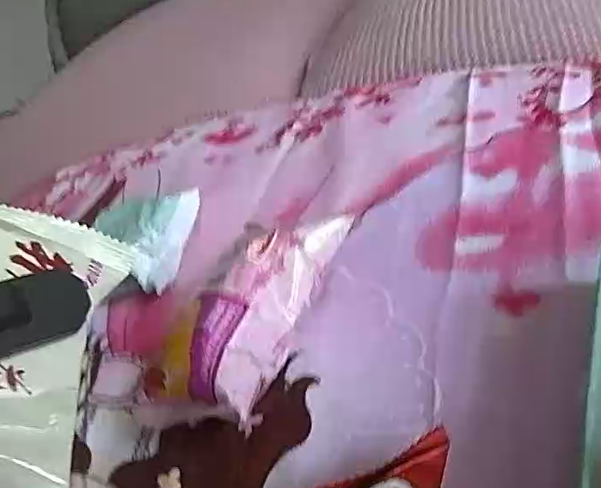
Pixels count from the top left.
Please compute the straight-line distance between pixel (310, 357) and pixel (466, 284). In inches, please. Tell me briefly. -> Just about 2.6 in.
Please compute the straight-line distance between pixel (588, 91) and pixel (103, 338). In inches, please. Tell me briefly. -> Just about 11.5 in.
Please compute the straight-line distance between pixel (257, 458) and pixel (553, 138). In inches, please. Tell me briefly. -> Just about 7.7 in.
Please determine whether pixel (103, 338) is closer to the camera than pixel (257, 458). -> No
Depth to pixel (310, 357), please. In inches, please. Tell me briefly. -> 8.0 in, roughly.
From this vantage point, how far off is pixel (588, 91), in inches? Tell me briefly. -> Maybe 9.9 in.
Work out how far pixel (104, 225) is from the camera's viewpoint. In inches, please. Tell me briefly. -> Pixel (104, 225) sits about 11.5 in away.
